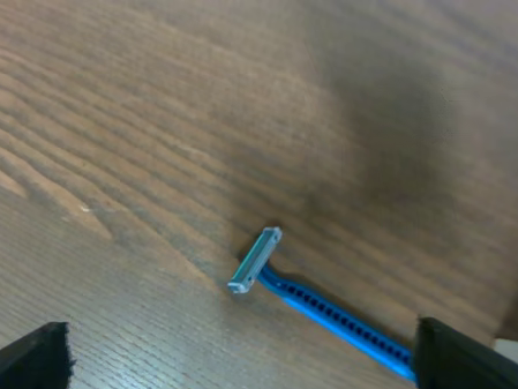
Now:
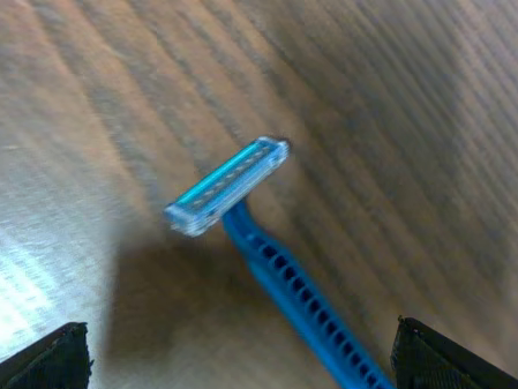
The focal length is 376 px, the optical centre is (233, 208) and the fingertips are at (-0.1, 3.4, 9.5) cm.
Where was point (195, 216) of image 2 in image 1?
[242, 283]
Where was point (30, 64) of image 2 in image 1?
[138, 237]
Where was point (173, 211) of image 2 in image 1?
[231, 284]
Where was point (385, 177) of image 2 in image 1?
[346, 222]
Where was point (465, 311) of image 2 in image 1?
[441, 287]
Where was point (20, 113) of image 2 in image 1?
[141, 264]
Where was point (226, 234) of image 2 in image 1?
[264, 287]
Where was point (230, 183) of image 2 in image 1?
[255, 259]
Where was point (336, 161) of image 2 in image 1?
[312, 224]
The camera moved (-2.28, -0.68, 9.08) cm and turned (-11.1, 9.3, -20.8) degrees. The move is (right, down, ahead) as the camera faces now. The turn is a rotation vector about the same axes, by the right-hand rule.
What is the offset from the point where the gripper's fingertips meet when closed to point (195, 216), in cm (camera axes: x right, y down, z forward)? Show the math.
Same point in image 1: (242, 283)
Lens distortion: small
With the camera's turn undone = (242, 283) rotated by (11.1, -9.3, 20.8) degrees = (168, 198)
Parallax in x = 168 − 195 = -27 px
Pixels from centre = 168 − 233 = -65 px
Depth = (focal length × move right − pixels from centre × move ahead) / parallax = (376 × (-2.28) − (-65) × 9.08) / (-27) = (-857.28 − (-590.2)) / (-27) = -267.08 / (-27) = 9.9 cm
Right of the camera = (x − centre x) × depth / focal length = (195 − 233) × 9.9 / 376 = -1.0 cm
Down from the camera = (y − centre y) × depth / focal length = (216 − 208) × 9.9 / 376 = 0.2 cm
From the fingertips = (right, down, depth) − fingertips = (-1.0, 0.2, 9.9) − (-0.1, 3.4, 9.5) = (-0.9, -3.2, 0.4) cm
Would closing now pinch that exact spot? no
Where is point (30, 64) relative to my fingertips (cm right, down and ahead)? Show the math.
Same point in image 1: (138, 237)
Lens distortion: small
With the camera's turn undone = (138, 237) rotated by (11.1, -9.3, 20.8) degrees = (78, 115)
Parallax in y = 115 − 64 = 51 px
Pixels from centre = 115 − 208 = -93 px
Depth = (focal length × move down − pixels from centre × move ahead) / parallax = (376 × (-0.68) − (-93) × 9.08) / 51 = (-255.68 − (-844.44)) / 51 = 588.76 / 51 = 11.5 cm
Right of the camera = (x − centre x) × depth / focal length = (30 − 233) × 11.5 / 376 = -6.2 cm
Down from the camera = (y − centre y) × depth / focal length = (64 − 208) × 11.5 / 376 = -4.4 cm
From the fingertips = (right, down, depth) − fingertips = (-6.2, -4.4, 11.5) − (-0.1, 3.4, 9.5) = (-6.1, -7.8, 2.0) cm
Would closing now pinch that exact spot? no
